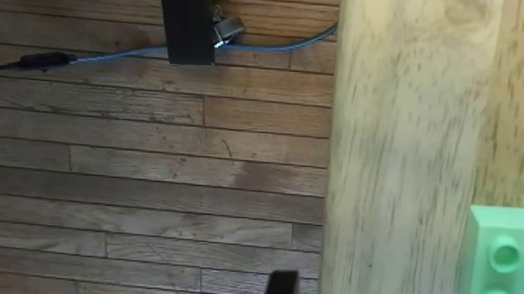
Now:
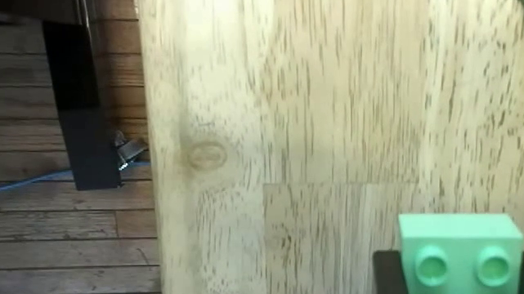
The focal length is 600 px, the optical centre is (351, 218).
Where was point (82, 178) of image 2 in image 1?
[176, 55]
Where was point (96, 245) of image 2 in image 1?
[181, 131]
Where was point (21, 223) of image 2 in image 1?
[109, 99]
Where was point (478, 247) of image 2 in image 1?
moved
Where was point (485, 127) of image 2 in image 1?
out of view
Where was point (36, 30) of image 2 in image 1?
out of view
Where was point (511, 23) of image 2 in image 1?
out of view
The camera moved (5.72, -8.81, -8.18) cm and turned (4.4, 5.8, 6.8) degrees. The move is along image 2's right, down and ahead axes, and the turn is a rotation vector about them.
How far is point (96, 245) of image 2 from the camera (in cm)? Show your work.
Same point in image 1: (181, 131)
Lens distortion: small
Corrected for the turn = (181, 131) rotated by (-4.4, -5.8, -6.8) degrees = (108, 200)
Disparity in y = 200 − 245 = -45 px
Pixels from centre = 200 − 218 = -18 px
Depth = (focal length × move down − pixels from centre × move ahead) / disparity = (600 × (-8.81) − (-18) × (-8.18)) / (-45) = (-5286 − 147.24) / (-45) = -5433.24 / (-45) = 120.7 cm
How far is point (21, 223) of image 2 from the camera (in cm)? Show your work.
Same point in image 1: (109, 99)
Lens distortion: small
Corrected for the turn = (109, 99) rotated by (-4.4, -5.8, -6.8) degrees = (28, 176)
Disparity in y = 176 − 223 = -47 px
Pixels from centre = 176 − 218 = -42 px
Depth = (focal length × move down − pixels from centre × move ahead) / disparity = (600 × (-8.81) − (-42) × (-8.18)) / (-47) = (-5286 − 343.56) / (-47) = -5629.56 / (-47) = 119.8 cm
